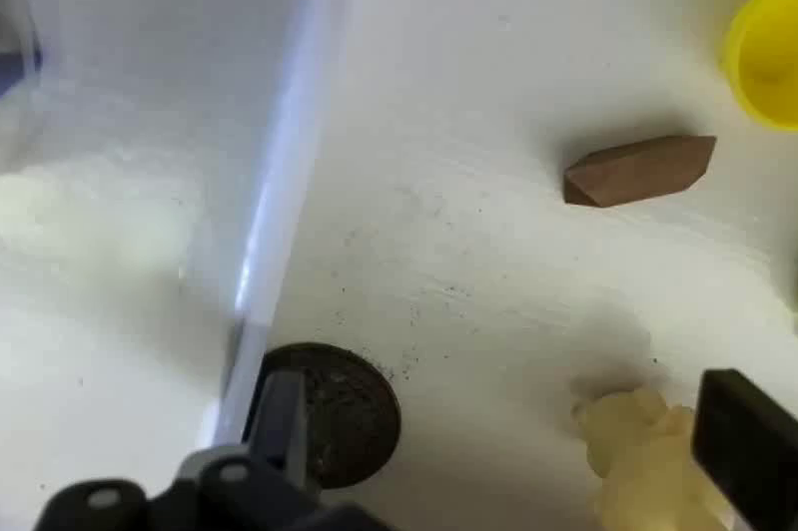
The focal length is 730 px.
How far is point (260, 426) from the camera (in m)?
0.130
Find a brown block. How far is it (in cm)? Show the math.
Position in the image: (639, 171)
Endpoints: (634, 142), (646, 198)
Size in pixels = √((646 − 634)² + (198 − 142)²) = 57 px
Actual size ≈ 2.6 cm
Depth = focal length × actual size ÷ size in pixels = 730 × 2.6 ÷ 57 = 33.3 cm
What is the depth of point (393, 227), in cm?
36.2
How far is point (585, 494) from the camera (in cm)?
41.7
